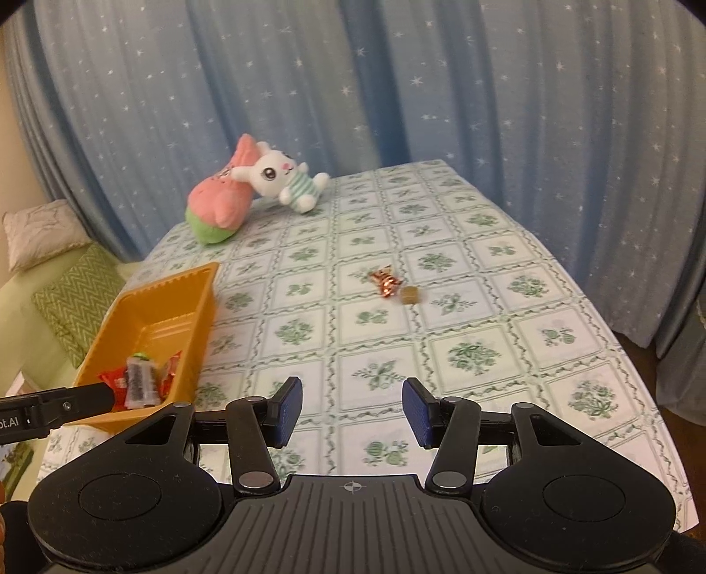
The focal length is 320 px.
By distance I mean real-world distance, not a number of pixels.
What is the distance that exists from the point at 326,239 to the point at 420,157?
0.468 meters

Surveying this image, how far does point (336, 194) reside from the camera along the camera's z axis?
0.727 metres

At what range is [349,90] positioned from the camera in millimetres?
674

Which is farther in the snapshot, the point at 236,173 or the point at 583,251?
the point at 583,251

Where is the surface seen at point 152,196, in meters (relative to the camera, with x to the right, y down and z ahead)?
(-0.800, -0.439, 1.099)

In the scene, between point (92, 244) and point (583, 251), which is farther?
point (92, 244)

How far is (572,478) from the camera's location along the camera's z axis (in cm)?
4.9

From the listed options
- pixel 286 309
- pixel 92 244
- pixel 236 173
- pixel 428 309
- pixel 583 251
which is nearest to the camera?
pixel 428 309

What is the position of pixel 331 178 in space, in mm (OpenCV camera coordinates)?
(-58, -367, 906)

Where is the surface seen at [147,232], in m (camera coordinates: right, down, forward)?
(-0.911, -0.325, 1.249)

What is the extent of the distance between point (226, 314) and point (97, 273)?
108.6 cm

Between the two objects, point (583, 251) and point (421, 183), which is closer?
point (421, 183)

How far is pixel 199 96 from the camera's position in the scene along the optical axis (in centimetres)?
80.3

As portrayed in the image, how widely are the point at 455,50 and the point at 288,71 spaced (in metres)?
0.448

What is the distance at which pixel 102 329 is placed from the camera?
410 millimetres

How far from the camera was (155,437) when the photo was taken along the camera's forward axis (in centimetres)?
7.2

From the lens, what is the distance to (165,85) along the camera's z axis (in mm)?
760

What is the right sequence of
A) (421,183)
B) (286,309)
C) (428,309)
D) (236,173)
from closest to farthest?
1. (428,309)
2. (286,309)
3. (236,173)
4. (421,183)

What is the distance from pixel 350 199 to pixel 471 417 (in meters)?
0.658

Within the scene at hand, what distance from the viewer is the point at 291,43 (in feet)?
2.210

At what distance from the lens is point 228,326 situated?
1.485 ft

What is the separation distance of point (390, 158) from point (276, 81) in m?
0.397

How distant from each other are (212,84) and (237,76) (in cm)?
15.1
